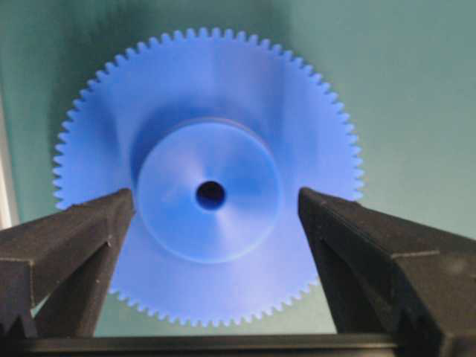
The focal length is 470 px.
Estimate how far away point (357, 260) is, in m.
0.114
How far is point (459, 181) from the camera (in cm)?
22.8
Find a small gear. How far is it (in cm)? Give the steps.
Location: (208, 187)
Opposite edges: (132, 48), (291, 299)
Apparent span = √((291 − 132)² + (299 − 48)²) = 297 px
Real span ≈ 13.4 cm
Depth = focal length × real span / apparent span = 470 × 13.4 / 297 = 21.2 cm
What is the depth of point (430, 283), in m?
0.090
